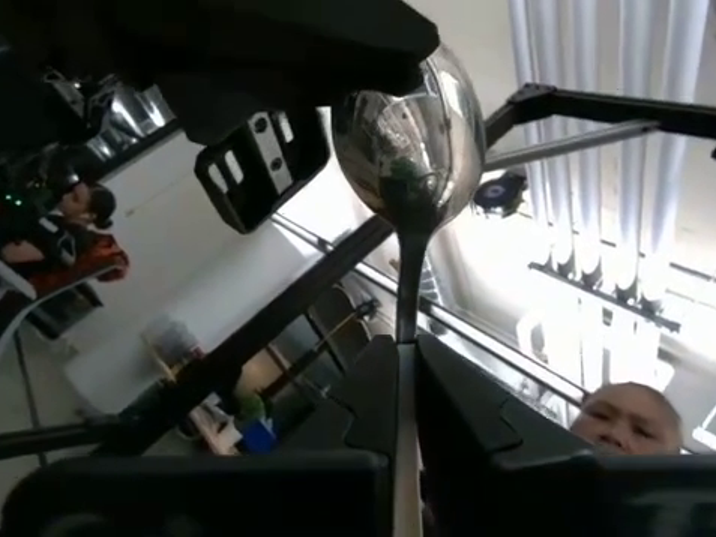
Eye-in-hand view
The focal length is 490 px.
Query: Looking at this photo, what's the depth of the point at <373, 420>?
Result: I'd say 67mm.
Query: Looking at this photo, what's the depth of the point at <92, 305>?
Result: I'd say 4385mm.
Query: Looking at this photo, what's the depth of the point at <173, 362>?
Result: I'd say 4588mm.
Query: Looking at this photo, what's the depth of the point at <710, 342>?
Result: I'd say 2423mm.
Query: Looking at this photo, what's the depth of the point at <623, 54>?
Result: I'd say 1571mm.
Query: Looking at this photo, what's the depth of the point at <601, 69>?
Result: I'd say 1694mm.
